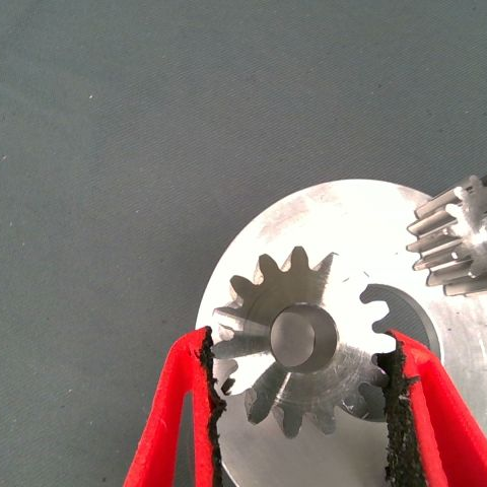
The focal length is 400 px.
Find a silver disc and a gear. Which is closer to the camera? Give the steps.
Silver disc: pixel (482, 335), depth: about 15.2 cm
Gear: pixel (323, 294), depth: about 9.0 cm
Depths: 9.0 < 15.2
Closer: gear
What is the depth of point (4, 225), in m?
0.142
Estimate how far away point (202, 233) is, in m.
0.153
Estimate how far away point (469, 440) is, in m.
0.066
